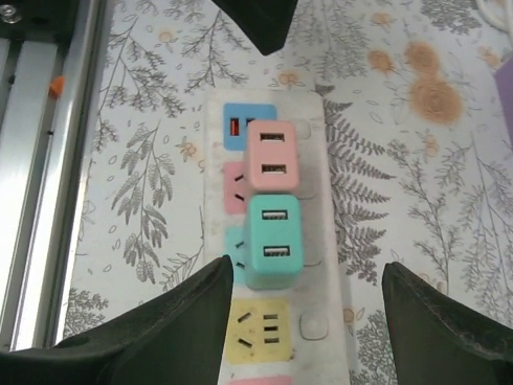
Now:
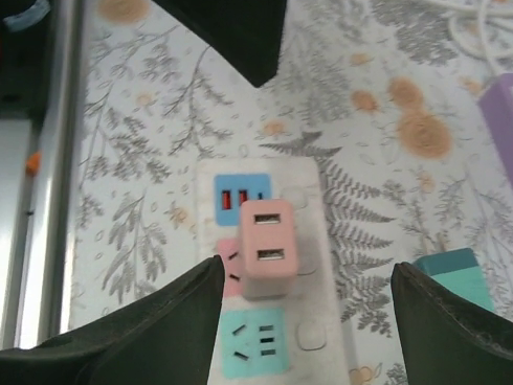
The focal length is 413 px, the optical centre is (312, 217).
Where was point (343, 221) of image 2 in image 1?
[345, 173]
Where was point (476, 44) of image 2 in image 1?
[502, 16]
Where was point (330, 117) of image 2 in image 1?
[344, 73]
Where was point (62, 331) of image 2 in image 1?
[72, 242]
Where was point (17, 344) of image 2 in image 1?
[31, 248]
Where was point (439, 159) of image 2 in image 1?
[447, 125]
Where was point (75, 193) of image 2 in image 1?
[94, 118]
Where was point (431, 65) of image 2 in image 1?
[453, 32]
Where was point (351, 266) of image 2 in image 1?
[347, 216]
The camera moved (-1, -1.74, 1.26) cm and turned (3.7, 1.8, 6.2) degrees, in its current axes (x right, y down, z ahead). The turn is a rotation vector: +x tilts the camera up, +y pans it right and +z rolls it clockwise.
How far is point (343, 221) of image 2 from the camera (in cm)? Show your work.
Same point in image 1: (345, 173)
Lens distortion: small
Without the rotation = (345, 173) rotated by (-3.7, -1.8, -6.2) degrees = (328, 197)
Parallax in y = 197 - 221 = -24 px
Pixels from centre = 197 - 217 = -20 px
Depth = (focal length * move down - pixels from centre * move ahead) / parallax = (413 * (-1.74) - (-20) * 1.26) / (-24) = (-718.62 - (-25.2)) / (-24) = -693.42 / (-24) = 28.9 cm
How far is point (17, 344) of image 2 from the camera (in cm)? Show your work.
Same point in image 1: (31, 248)
Lens distortion: small
Without the rotation = (31, 248) rotated by (-3.7, -1.8, -6.2) degrees = (15, 308)
Parallax in y = 308 - 344 = -36 px
Pixels from centre = 308 - 217 = 91 px
Depth = (focal length * move down - pixels from centre * move ahead) / parallax = (413 * (-1.74) - 91 * 1.26) / (-36) = (-718.62 - 114.66) / (-36) = -833.28 / (-36) = 23.1 cm
